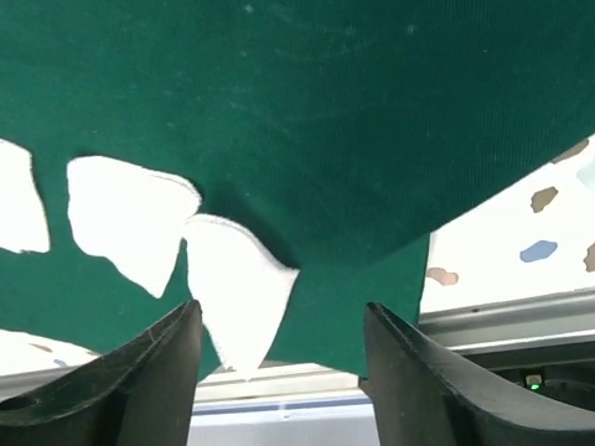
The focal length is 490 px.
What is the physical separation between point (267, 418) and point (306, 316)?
7.02 inches

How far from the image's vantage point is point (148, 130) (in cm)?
16.3

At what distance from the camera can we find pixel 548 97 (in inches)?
5.41

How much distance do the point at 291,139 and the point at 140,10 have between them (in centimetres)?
5.7

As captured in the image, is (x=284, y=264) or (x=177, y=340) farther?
(x=284, y=264)

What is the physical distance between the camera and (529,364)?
25.7 centimetres

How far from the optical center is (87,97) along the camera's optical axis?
0.155 meters

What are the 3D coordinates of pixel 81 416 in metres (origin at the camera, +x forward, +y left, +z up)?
(0.063, 0.029, -0.026)

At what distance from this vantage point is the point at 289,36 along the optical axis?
0.132 metres

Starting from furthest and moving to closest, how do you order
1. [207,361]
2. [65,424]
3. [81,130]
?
1. [207,361]
2. [81,130]
3. [65,424]

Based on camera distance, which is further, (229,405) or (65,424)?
(229,405)

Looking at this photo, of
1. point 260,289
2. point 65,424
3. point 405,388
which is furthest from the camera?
point 260,289

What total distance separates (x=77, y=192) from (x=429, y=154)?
13.4 centimetres

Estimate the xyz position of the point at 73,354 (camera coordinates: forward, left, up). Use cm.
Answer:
(33.7, 16.0, -9.4)

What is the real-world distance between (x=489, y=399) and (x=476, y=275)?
135 millimetres

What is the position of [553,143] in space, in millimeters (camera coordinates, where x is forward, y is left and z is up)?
(149, -77, 24)

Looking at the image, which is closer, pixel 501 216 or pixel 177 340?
pixel 177 340

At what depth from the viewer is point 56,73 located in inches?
5.89

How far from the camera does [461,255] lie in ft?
0.643

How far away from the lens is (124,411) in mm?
77

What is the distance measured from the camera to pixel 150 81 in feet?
0.485

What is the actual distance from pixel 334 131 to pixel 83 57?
78mm

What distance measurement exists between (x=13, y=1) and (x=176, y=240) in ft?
0.344
